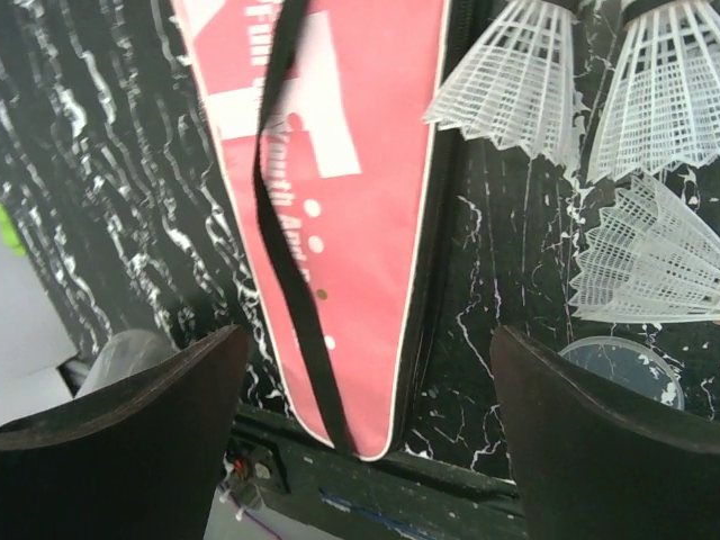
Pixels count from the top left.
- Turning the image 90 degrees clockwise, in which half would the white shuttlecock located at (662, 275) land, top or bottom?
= bottom
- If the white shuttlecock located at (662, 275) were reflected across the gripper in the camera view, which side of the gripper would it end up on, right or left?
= left
